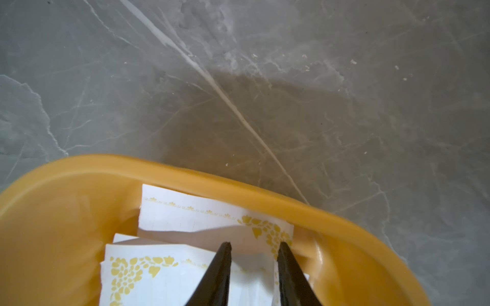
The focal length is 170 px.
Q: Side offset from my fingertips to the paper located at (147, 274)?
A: Left 0.062 m
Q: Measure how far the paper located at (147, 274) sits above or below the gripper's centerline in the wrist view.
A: Down 0.017 m
